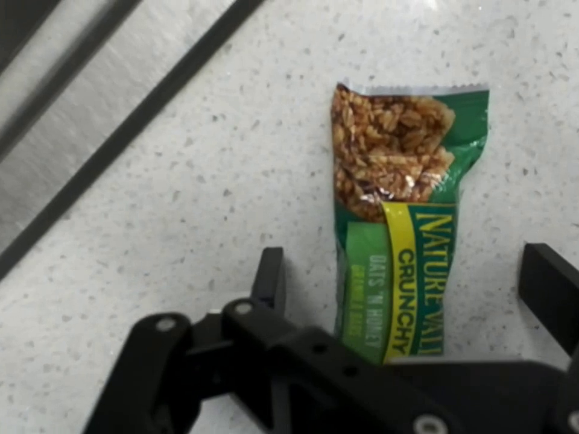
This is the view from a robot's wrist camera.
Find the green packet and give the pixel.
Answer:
x=397, y=199
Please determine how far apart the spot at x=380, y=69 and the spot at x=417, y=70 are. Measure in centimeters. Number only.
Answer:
1.3
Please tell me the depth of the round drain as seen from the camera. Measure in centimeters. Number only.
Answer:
no round drain in view
